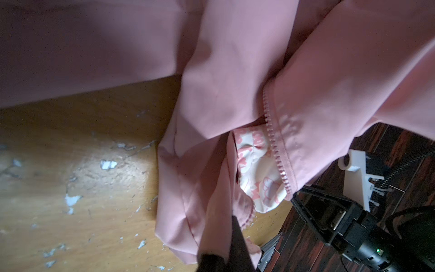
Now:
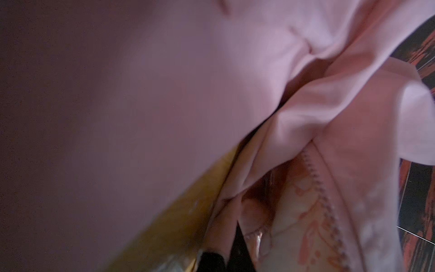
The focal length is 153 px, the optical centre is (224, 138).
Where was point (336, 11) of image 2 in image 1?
out of view
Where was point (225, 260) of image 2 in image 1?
on the gripper
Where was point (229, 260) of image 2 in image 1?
on the gripper
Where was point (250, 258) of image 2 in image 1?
on the gripper
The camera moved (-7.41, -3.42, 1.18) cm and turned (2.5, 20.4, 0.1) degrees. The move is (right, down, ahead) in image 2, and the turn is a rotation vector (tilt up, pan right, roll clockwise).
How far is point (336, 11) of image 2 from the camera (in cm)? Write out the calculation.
Same point in image 1: out of view, so can't triangulate
Depth ≈ 5.8 cm
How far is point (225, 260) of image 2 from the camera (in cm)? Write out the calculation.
Same point in image 1: it moves with the camera, so can't triangulate
Depth ≈ 6.5 cm
